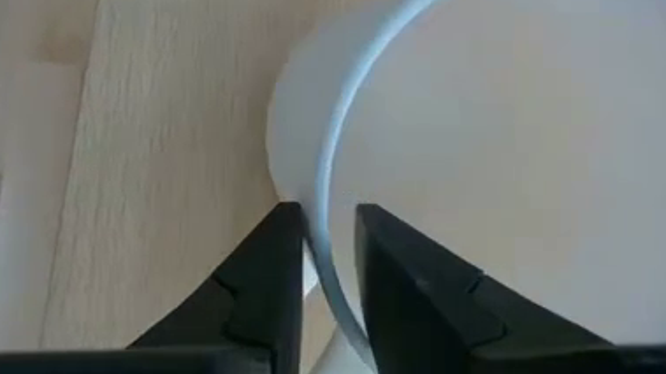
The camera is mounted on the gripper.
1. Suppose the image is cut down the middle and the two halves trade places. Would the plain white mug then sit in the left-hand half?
yes
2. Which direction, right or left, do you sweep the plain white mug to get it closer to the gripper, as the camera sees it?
left
